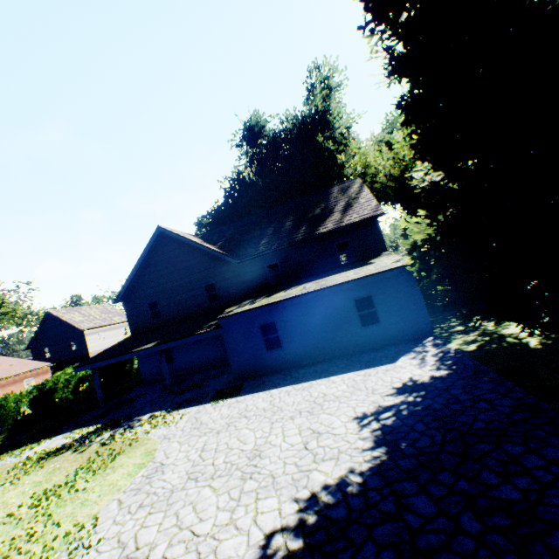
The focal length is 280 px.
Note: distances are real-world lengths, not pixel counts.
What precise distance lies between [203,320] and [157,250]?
7665 millimetres

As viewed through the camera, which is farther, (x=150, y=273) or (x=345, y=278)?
(x=150, y=273)

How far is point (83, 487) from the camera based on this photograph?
791cm

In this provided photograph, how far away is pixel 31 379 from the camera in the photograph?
3588 centimetres

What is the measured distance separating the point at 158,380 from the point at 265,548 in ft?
65.8

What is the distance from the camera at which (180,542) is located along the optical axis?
489 cm

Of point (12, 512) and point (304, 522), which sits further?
point (12, 512)

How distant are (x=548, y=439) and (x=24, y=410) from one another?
91.2 ft

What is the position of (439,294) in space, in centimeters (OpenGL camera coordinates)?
(489, -47, -853)

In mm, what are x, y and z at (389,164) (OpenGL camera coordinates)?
(9926, 10318, -25109)

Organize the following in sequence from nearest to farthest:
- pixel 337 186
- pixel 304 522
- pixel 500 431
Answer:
pixel 304 522 → pixel 500 431 → pixel 337 186

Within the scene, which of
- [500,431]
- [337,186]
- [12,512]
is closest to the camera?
[500,431]

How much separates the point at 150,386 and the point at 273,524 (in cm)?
1834

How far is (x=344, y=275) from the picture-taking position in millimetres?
15047

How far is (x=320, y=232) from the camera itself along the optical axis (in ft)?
61.5

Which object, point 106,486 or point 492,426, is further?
point 106,486

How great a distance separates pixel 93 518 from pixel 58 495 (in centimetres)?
263

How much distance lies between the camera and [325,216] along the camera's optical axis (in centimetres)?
2030

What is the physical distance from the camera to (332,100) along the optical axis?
3008 centimetres

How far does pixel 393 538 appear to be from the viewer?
3871 mm

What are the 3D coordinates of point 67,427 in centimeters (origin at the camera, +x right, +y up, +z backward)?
(-1137, -795, -1500)

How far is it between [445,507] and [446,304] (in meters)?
5.79

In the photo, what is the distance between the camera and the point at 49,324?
42.8 meters
